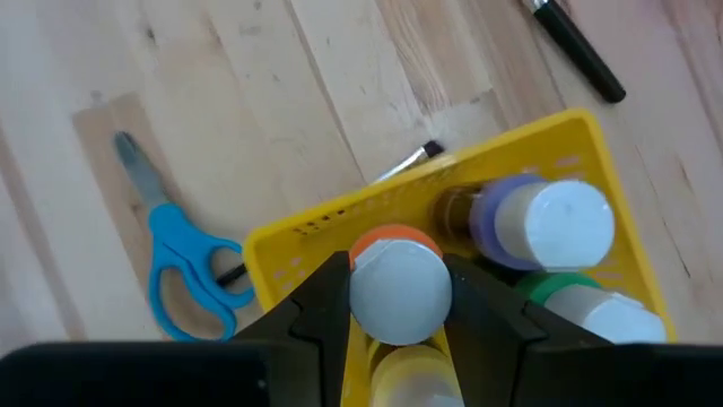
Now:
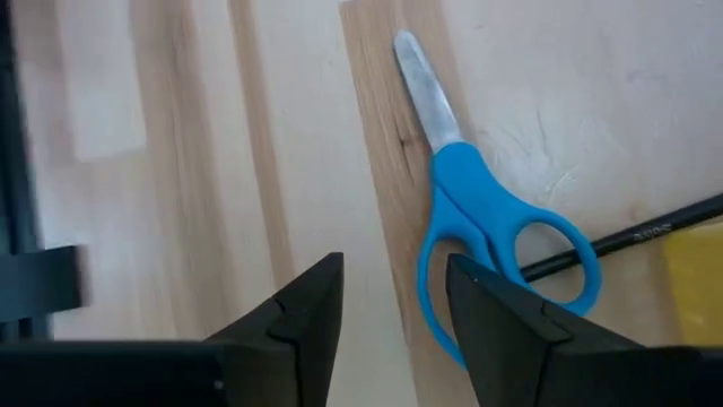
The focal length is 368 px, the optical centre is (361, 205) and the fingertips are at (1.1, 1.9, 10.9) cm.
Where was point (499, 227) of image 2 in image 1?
[196, 256]
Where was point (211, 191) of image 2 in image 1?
out of view
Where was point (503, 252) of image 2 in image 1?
[200, 271]
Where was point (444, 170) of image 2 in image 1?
[157, 223]
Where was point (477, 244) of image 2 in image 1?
[184, 269]
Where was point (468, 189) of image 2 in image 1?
[173, 234]
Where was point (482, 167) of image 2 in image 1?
[182, 218]
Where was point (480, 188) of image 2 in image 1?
[181, 232]
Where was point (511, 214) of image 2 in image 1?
[202, 246]
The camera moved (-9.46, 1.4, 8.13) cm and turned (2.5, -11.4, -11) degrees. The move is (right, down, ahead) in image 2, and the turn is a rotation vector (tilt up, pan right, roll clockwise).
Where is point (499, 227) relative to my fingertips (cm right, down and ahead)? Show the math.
Match in image 1: (196, 256)
Lens distortion: small
With the camera's turn undone = (196, 256) rotated by (-2.5, 11.4, 11) degrees = (269, 245)
Shift in x = 269 - 499 = -230 px
Pixels from centre = 269 - 361 = -92 px
Depth = (focal length * move right - pixels from centre * move ahead) / shift = (368 * (-9.46) - (-92) * 8.13) / (-230) = (-3481.28 - (-747.96)) / (-230) = -2733.32 / (-230) = 11.9 cm
Right of the camera = (x - centre x) * depth / focal length = (499 - 361) * 11.9 / 368 = 4.5 cm
Down from the camera = (y - centre y) * depth / focal length = (227 - 205) * 11.9 / 368 = 0.7 cm
From the fingertips = (right, down, depth) - fingertips = (4.5, 0.7, 11.9) - (1.1, 1.9, 10.9) = (3.4, -1.2, 1.0) cm
Between the fingers? maybe
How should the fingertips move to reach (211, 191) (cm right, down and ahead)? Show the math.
Match in image 1: out of view, so can't triangulate
Depth: about 14.3 cm
Right of the camera = (x - centre x) * depth / focal length = (211 - 361) * 14.3 / 368 = -5.8 cm
Down from the camera = (y - centre y) * depth / focal length = (191 - 205) * 14.3 / 368 = -0.5 cm
From the fingertips = (right, down, depth) - fingertips = (-5.8, -0.5, 14.3) - (1.1, 1.9, 10.9) = (-6.9, -2.4, 3.4) cm
Between the fingers? no
